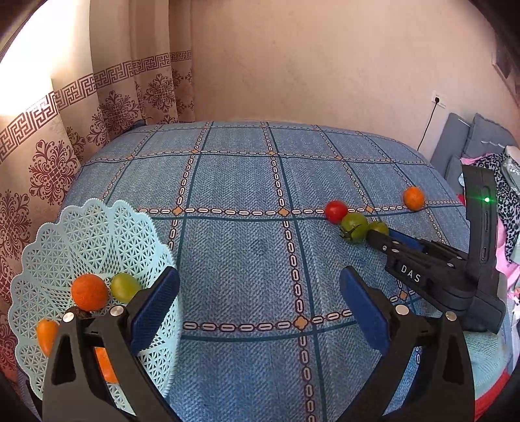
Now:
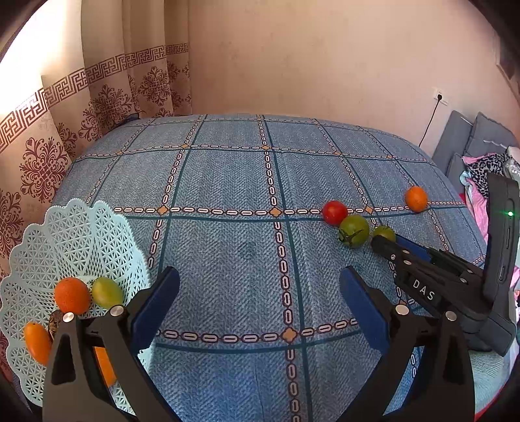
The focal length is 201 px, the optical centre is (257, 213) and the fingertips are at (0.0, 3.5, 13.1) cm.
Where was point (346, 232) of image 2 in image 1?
[345, 228]
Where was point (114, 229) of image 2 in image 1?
[134, 226]
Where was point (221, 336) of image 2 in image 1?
[238, 325]
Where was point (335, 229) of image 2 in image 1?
[338, 227]
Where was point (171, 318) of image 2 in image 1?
[190, 311]
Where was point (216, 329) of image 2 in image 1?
[234, 319]
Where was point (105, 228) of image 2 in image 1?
[124, 226]
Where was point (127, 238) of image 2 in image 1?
[149, 235]
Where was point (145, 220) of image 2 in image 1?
[161, 220]
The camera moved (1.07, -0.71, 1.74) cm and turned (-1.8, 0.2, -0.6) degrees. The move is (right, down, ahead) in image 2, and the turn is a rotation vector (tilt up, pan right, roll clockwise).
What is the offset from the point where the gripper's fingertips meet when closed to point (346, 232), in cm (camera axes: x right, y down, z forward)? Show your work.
Match in image 1: (345, 228)
Lens distortion: small
With the camera's turn undone = (345, 228) rotated by (1.8, -0.2, 0.6) degrees = (344, 223)
Parallax in y = 223 - 232 = -9 px, too small to triangulate
Depth ≈ 18.2 cm
Right of the camera ≈ 8.8 cm
Down from the camera ≈ 1.9 cm
Offset = (right, down, depth) - fingertips = (8.8, 1.9, 18.2) - (0.0, 3.5, 13.1) = (8.8, -1.6, 5.1) cm
Between the fingers? no
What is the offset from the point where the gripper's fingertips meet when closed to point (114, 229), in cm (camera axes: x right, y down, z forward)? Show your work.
Match in image 1: (134, 226)
Lens distortion: too large to triangulate
Depth ≈ 14.1 cm
Right of the camera ≈ -12.4 cm
Down from the camera ≈ 1.4 cm
Offset = (right, down, depth) - fingertips = (-12.4, 1.4, 14.1) - (0.0, 3.5, 13.1) = (-12.4, -2.1, 1.0) cm
Between the fingers? no
